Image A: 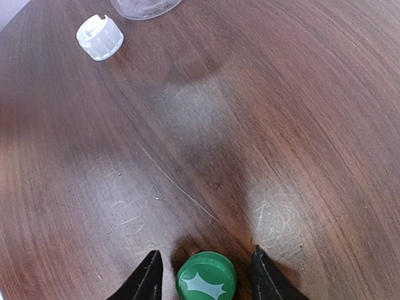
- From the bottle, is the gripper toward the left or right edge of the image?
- right
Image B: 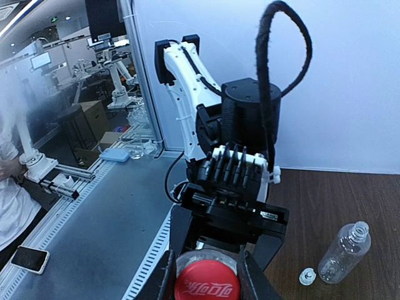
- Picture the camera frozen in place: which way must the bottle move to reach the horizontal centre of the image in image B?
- left
